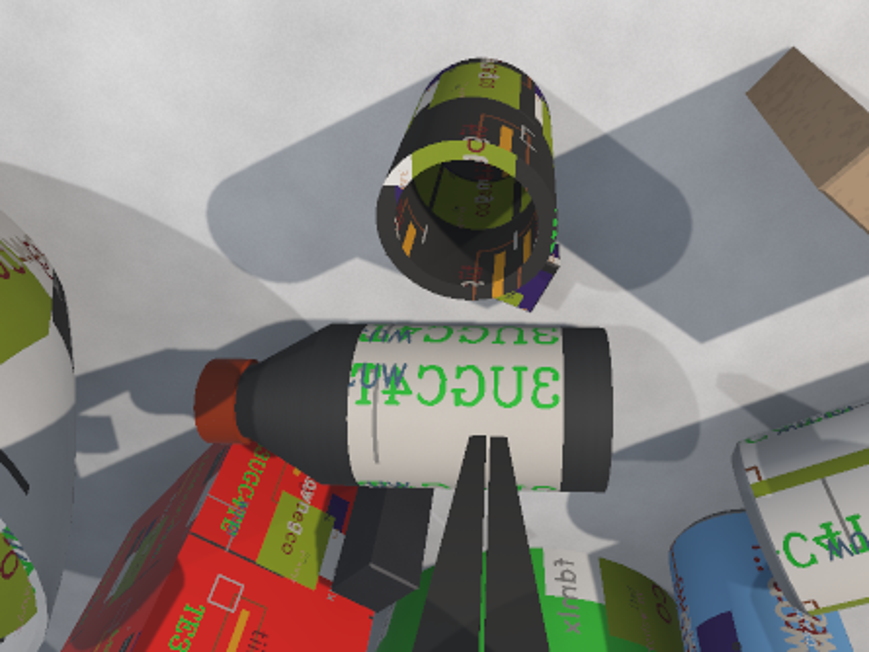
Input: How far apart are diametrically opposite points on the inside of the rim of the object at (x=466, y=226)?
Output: Roughly 33mm.
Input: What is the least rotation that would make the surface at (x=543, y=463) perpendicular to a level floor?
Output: Roughly 83°.
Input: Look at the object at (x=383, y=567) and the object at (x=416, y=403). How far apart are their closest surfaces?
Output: Roughly 13mm.
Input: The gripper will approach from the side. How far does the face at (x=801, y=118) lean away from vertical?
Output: Roughly 0°.
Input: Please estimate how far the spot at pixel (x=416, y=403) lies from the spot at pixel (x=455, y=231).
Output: Roughly 57mm.
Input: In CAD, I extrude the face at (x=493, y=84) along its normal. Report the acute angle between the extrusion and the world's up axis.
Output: Roughly 89°.
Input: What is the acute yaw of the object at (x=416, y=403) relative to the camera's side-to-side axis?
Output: Roughly 4°.
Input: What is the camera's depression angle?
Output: Roughly 51°.
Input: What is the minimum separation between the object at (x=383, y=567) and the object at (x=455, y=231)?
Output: Roughly 116mm.
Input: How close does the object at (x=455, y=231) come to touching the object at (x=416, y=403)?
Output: Roughly 41mm.
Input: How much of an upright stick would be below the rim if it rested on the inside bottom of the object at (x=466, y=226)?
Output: Roughly 57mm.
